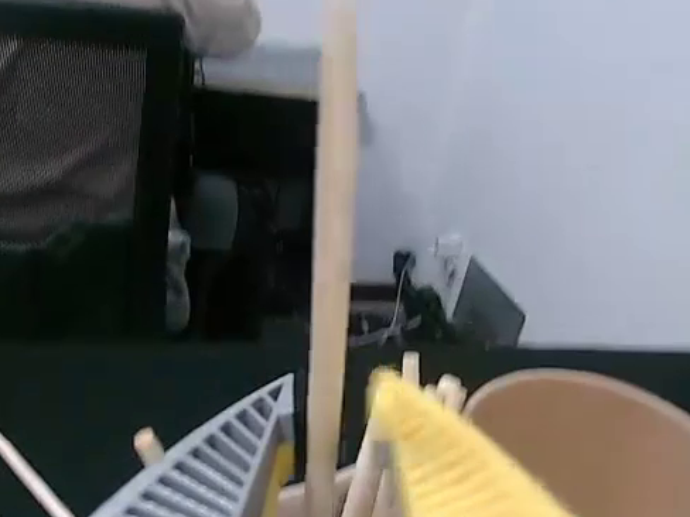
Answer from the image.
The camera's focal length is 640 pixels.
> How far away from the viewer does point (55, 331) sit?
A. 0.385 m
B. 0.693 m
B
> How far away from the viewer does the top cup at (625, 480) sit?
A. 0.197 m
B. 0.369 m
A
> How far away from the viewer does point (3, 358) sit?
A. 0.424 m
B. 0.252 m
A
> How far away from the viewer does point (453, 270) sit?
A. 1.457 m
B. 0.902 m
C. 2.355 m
A
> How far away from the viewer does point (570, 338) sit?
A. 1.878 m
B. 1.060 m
B
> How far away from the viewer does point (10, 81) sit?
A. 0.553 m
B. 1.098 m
A
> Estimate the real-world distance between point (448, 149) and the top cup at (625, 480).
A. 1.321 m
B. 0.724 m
A
